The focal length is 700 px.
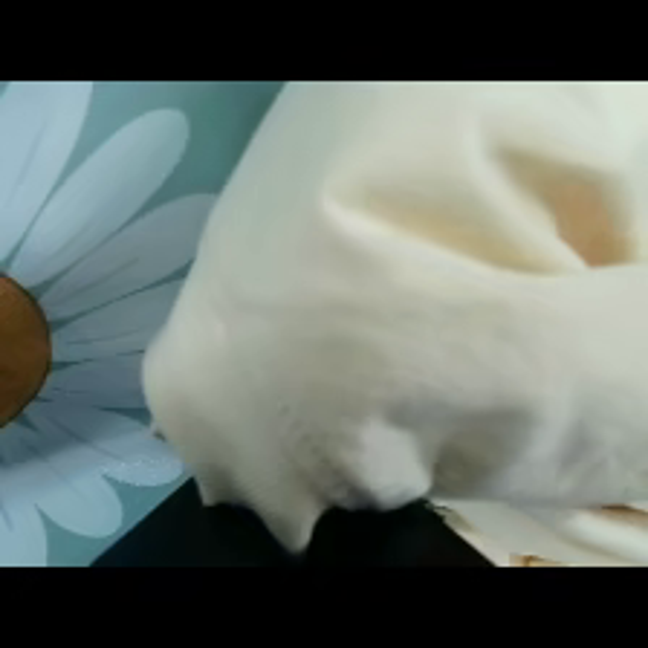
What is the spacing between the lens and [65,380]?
0.142m

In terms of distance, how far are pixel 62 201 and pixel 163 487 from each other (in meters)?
0.074

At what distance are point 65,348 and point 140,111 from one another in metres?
0.049

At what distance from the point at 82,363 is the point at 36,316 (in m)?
0.015

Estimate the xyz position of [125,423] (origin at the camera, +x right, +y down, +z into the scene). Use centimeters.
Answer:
(-3.9, 2.0, 15.4)

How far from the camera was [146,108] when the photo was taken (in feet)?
0.421

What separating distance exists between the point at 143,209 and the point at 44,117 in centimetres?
2.5

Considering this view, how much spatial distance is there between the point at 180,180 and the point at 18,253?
0.034 metres

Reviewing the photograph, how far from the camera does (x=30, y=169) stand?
0.122 metres

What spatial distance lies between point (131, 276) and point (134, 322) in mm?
10

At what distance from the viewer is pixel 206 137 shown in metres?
0.138

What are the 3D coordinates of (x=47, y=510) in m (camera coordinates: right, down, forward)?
(-0.056, 0.039, 0.153)

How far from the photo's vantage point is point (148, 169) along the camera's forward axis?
134 millimetres

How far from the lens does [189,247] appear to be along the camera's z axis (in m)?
0.146

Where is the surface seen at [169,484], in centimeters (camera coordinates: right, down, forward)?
(-3.2, 3.6, 16.8)

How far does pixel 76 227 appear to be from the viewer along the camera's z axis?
0.429ft

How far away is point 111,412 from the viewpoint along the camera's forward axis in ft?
0.496

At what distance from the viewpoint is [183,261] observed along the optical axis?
147 millimetres
